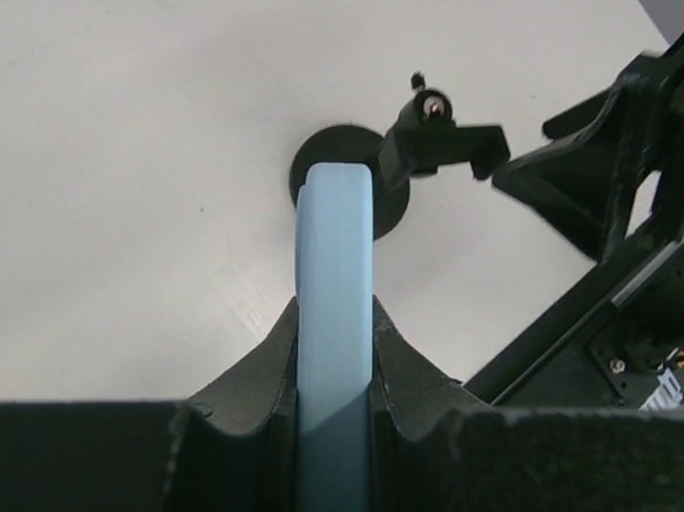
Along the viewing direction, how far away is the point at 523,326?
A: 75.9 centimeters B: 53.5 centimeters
B
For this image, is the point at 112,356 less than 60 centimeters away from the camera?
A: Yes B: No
A
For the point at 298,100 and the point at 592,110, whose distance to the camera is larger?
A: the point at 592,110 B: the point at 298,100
B
